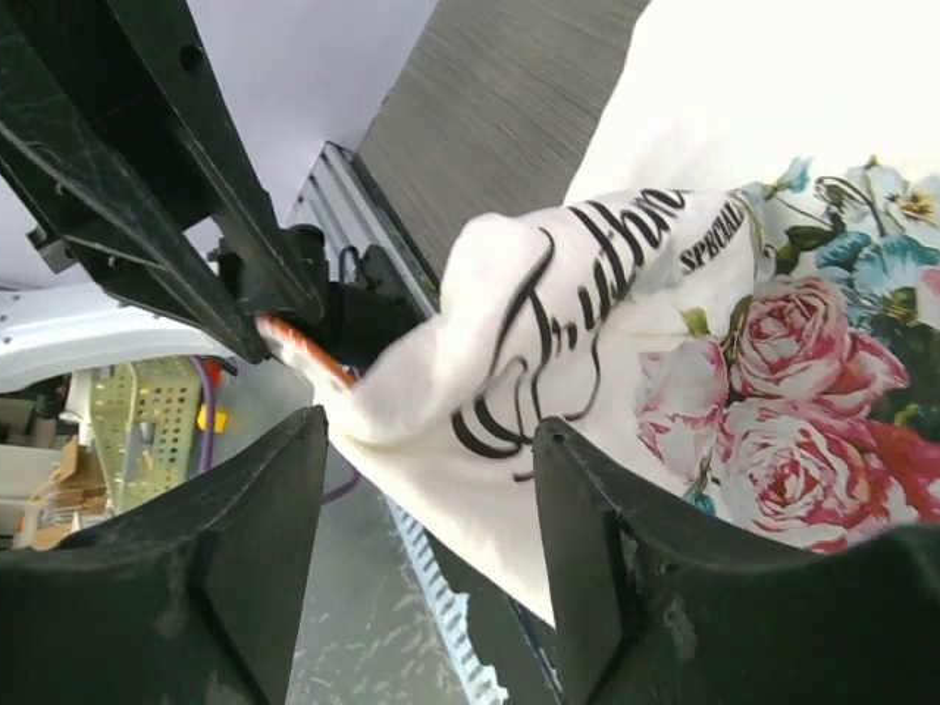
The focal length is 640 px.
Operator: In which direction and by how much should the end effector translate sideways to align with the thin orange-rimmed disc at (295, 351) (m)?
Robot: 0.041 meters left, approximately.
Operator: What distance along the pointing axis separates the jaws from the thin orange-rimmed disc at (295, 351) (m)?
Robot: Approximately 0.043 meters.
